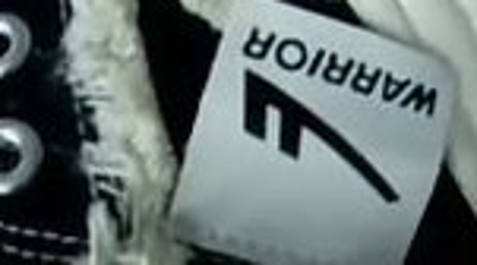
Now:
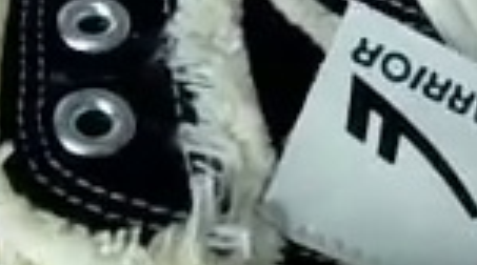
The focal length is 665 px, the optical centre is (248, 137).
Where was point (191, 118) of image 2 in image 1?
[92, 136]
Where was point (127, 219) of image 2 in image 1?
[40, 256]
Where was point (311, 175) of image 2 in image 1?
[215, 178]
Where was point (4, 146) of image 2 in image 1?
out of view
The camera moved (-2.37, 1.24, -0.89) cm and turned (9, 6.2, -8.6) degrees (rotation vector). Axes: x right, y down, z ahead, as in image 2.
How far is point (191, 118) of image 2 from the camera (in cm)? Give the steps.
Same point in image 1: (92, 136)
Lens distortion: small
With the camera's turn undone = (92, 136) rotated by (-9, -6.2, 8.6) degrees = (6, 213)
Parallax in x = 6 - 191 = -185 px
Pixels from centre = 6 - 248 = -242 px
Depth = (focal length * move right - pixels from centre * move ahead) / parallax = (665 * (-2.37) - (-242) * (-0.89)) / (-185) = (-1576.05 - 215.38) / (-185) = -1791.43 / (-185) = 9.7 cm
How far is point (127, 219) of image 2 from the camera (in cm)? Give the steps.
Same point in image 1: (40, 256)
Lens distortion: too large to triangulate
Depth ~ 8.7 cm
